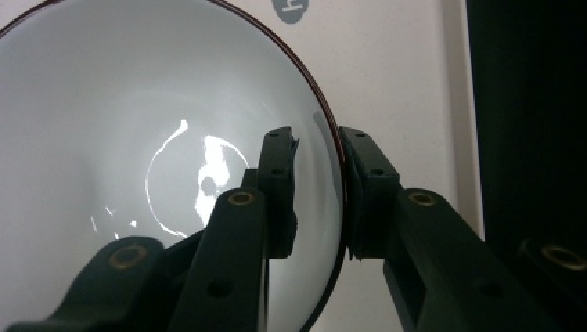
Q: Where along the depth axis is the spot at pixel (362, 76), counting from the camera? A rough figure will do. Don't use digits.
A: fifteen centimetres
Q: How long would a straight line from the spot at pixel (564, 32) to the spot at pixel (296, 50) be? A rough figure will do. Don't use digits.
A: fifteen centimetres
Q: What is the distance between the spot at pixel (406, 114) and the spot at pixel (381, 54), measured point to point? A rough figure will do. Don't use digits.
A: three centimetres
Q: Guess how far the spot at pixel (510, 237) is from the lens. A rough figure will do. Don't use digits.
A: sixteen centimetres
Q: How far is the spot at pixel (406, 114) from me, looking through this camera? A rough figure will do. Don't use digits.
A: sixteen centimetres
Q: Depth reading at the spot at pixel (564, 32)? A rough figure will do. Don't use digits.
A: seventeen centimetres
